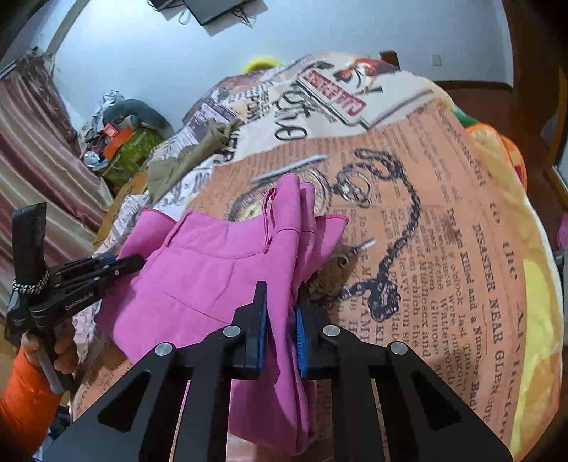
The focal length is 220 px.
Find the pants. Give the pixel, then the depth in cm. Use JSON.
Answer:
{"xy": [220, 280], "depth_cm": 16.9}

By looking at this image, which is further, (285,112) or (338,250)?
(285,112)

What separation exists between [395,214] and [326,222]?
8.2cm

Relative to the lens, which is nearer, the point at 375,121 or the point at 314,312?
the point at 314,312

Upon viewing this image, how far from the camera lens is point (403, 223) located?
0.566 feet

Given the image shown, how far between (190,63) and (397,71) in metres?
1.445

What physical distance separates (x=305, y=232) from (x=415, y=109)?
0.275m

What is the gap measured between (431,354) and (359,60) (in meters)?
0.526

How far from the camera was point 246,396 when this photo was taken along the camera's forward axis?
0.269ft

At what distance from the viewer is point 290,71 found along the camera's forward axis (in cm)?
50.9

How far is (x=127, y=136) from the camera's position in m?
1.236

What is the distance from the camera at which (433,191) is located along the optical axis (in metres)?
0.180

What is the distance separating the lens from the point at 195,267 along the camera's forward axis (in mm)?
187

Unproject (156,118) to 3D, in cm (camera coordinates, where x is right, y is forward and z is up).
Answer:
(-95.3, 135.6, 92.1)

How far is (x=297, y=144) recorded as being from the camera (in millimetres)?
310

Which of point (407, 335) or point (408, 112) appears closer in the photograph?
point (407, 335)

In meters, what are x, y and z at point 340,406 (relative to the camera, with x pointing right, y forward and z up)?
(0.017, 0.044, -0.045)

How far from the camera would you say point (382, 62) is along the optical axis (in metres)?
0.311
